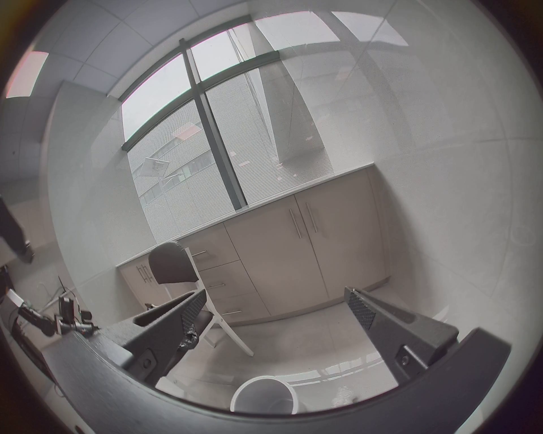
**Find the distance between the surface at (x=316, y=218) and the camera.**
The surface at (x=316, y=218) sits 0.676 m from the camera.

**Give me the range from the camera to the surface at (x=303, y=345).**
Relative to the camera, the surface at (x=303, y=345) sits at a depth of 0.644 m.

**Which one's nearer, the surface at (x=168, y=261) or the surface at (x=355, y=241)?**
Depth-wise, of the surface at (x=168, y=261) and the surface at (x=355, y=241), the nearer is the surface at (x=168, y=261).

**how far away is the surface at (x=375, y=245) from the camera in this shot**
The photo places the surface at (x=375, y=245) at a depth of 0.675 m.

